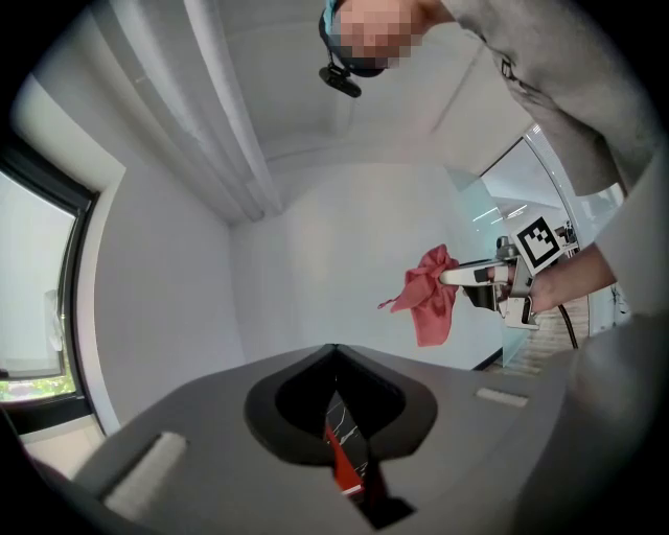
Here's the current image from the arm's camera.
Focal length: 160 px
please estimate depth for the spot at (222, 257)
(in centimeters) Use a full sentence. The spot at (222, 257) lies at roughly 105.3cm from the camera.
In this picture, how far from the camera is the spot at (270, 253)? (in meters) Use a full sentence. The distance from the camera to the spot at (270, 253) is 1.190m.
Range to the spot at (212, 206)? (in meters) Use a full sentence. The spot at (212, 206) has a depth from the camera of 0.939m.
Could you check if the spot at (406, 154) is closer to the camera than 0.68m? no
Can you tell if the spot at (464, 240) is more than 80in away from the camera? no
